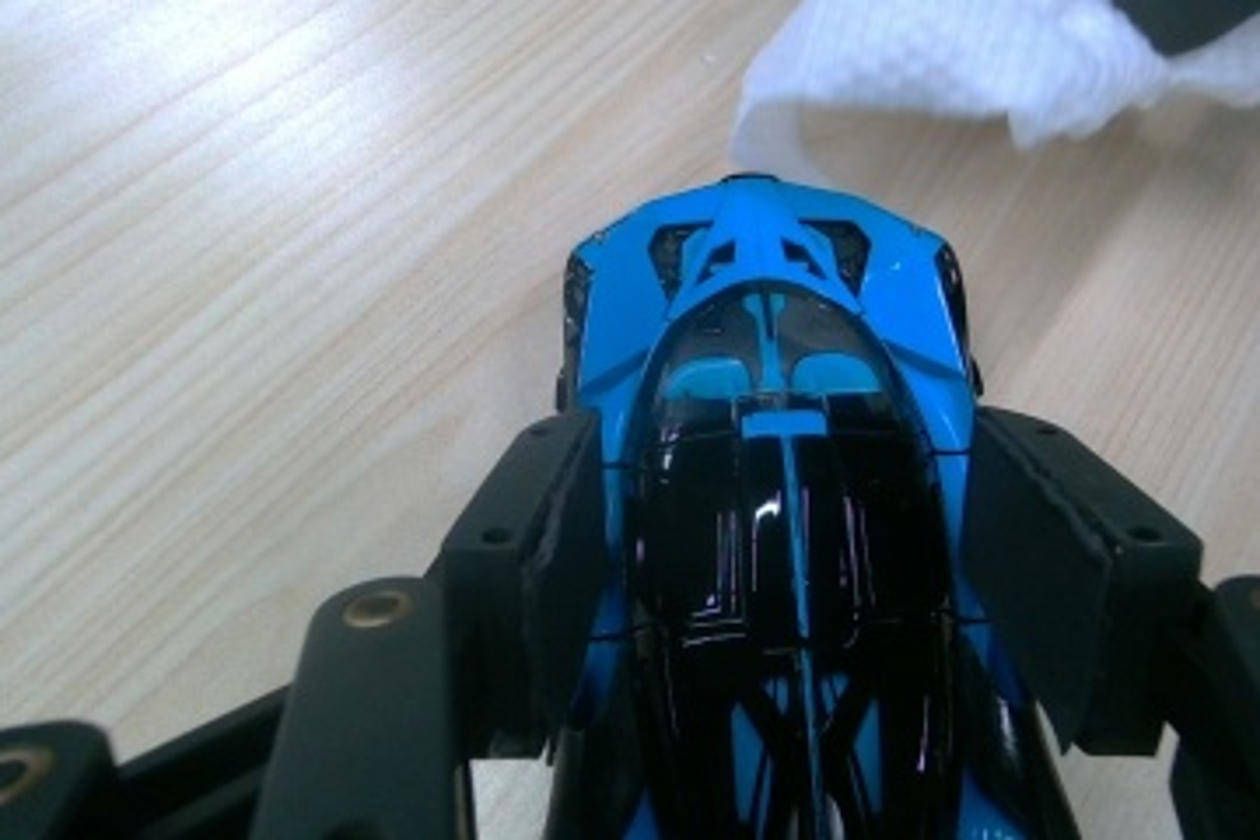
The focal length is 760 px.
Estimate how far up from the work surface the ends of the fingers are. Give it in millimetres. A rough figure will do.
22 millimeters
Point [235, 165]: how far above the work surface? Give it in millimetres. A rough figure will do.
0 millimeters
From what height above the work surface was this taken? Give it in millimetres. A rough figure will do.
128 millimeters
